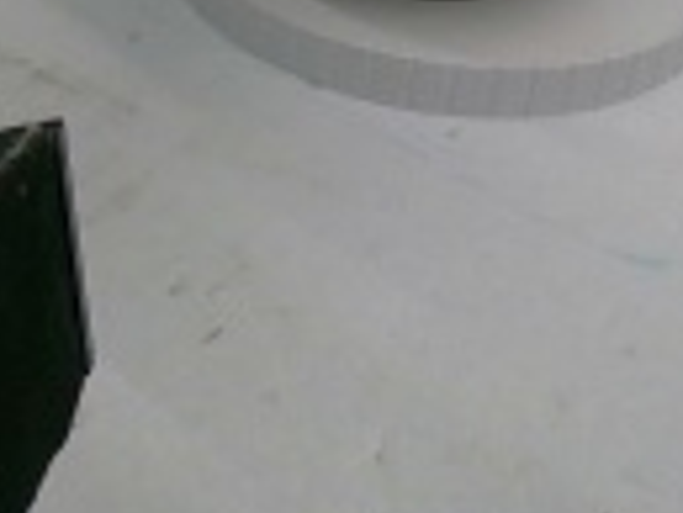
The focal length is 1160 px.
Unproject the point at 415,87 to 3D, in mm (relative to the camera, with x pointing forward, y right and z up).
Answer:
(285, 19, 42)

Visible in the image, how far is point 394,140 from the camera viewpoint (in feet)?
0.912

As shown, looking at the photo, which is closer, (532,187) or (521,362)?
(521,362)

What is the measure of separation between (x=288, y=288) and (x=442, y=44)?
0.273 ft

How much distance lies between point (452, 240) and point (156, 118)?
3.07 inches

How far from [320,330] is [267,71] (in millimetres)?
88

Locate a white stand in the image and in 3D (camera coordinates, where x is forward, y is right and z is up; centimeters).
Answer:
(473, 29), at (29.3, 3.4, 5.8)

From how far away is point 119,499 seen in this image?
20.1cm

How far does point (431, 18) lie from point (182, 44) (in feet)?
0.211

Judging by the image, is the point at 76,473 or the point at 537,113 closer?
the point at 76,473

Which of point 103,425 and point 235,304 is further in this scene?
point 235,304

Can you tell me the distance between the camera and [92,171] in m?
0.261

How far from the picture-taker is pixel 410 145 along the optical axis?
27.7 cm

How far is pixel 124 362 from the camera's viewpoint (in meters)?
0.222

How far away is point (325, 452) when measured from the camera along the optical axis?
0.211 m

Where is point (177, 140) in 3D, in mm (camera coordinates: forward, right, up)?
(271, -38, 27)

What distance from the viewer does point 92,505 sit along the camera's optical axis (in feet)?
0.656

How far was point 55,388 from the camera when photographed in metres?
0.113
